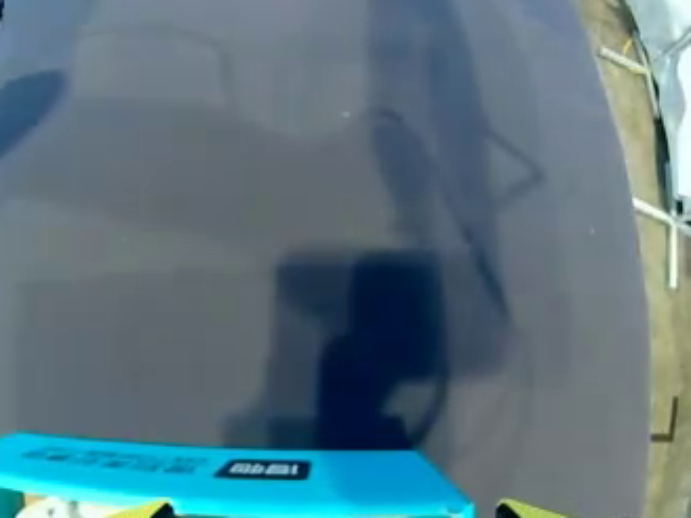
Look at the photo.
The distance separating the shoebox at (175, 466) and the surface at (361, 110) is roughly 12.8 in.
The scene depth at the surface at (226, 325) is 13.4 in.
The shoebox at (175, 466) and the surface at (55, 241) differ in depth, and the closer of them is the shoebox at (175, 466).
Out of the surface at (222, 348) and the surface at (361, 110), the one further from the camera is the surface at (361, 110).
The surface at (630, 365) has a depth from the camera of 13.5 in.
Between the surface at (55, 241) and the surface at (630, 365), the distance is 21.5 in.
The direct distance between the surface at (110, 302) and the surface at (222, 348) works out to 4.3 in.
The camera sees the surface at (110, 302) at a depth of 13.5 in.
